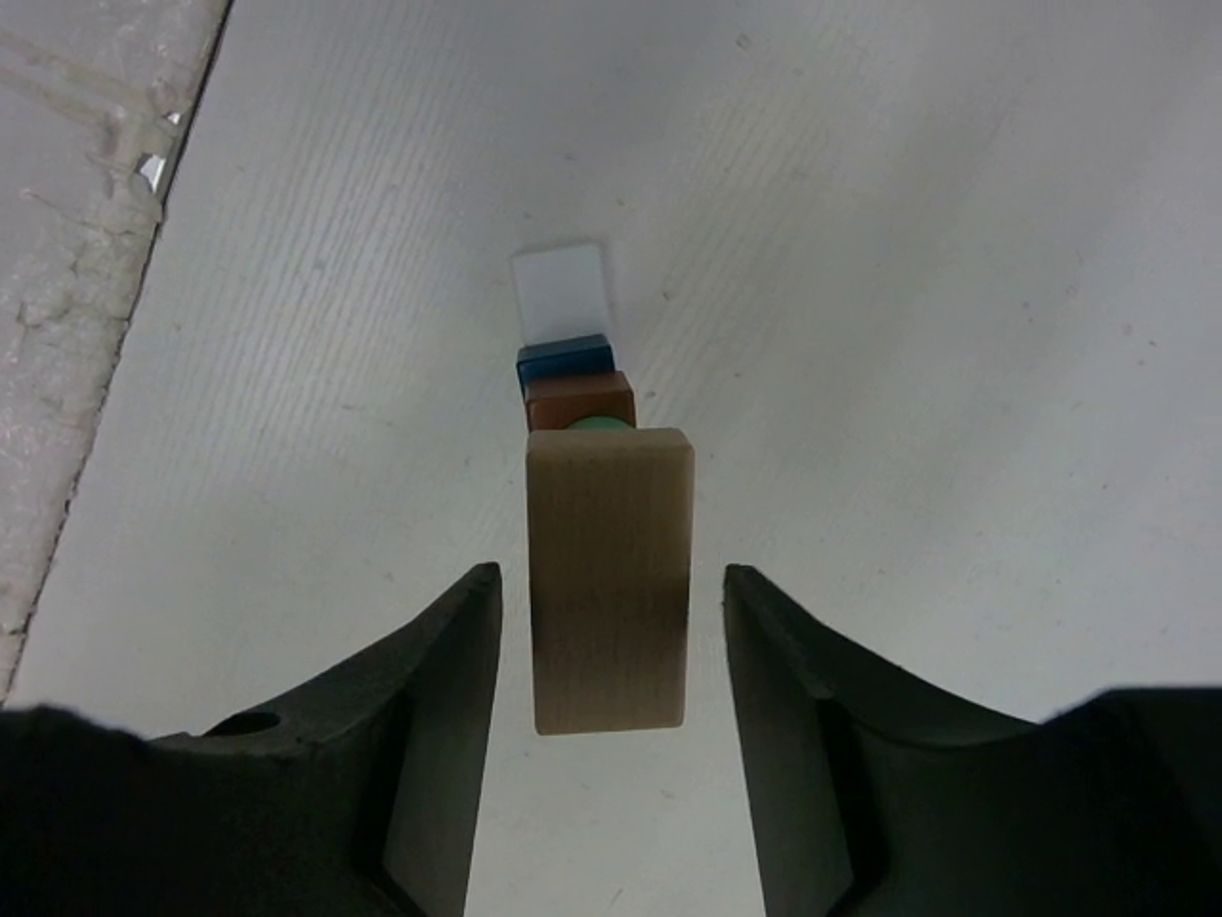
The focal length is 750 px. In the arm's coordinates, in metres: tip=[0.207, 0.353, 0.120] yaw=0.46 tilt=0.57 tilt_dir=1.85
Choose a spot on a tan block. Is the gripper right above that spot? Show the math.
Tan block: at (610, 516)
Going straight down, the gripper lands at: (619, 560)
Offset right in the image ≈ -0.003 m
Offset up in the image ≈ 0.014 m
Image right, in the arm's axes = (cos(yaw), sin(yaw)) = (cos(0.46), sin(0.46)) = (0.896, 0.444)
Image up, in the arm's axes = (-sin(yaw), cos(yaw)) = (-0.444, 0.896)
Move = offset right × image right + offset up × image up = -0.003 × (0.896, 0.444) + 0.014 × (-0.444, 0.896) = (-0.009, 0.011) m
New position = tip + move = (0.207, 0.353) + (-0.009, 0.011) = (0.198, 0.364) m
Distance to move = √((-0.009)² + 0.011²) = 0.014 m
Lined up (within 0.02 m)? 0.014 < 0.02, so yes
